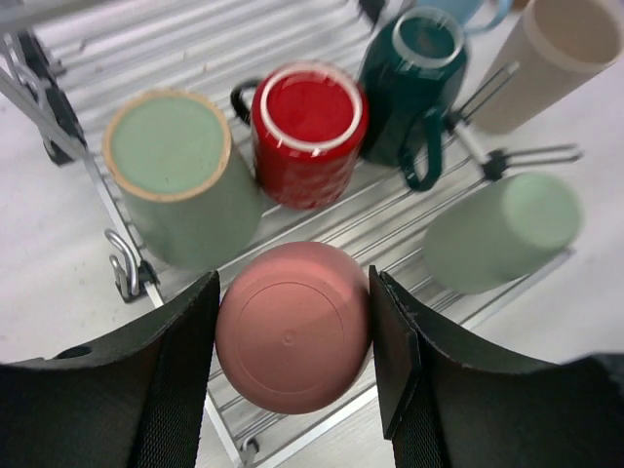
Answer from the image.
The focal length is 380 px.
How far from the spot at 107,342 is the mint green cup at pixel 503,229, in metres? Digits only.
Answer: 0.223
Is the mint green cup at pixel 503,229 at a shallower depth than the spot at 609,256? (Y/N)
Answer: Y
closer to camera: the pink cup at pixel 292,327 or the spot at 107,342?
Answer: spot at 107,342
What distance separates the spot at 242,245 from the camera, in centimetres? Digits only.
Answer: 30.9
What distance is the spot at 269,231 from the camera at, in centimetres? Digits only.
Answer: 36.7
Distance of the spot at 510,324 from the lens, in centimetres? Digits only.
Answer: 37.1
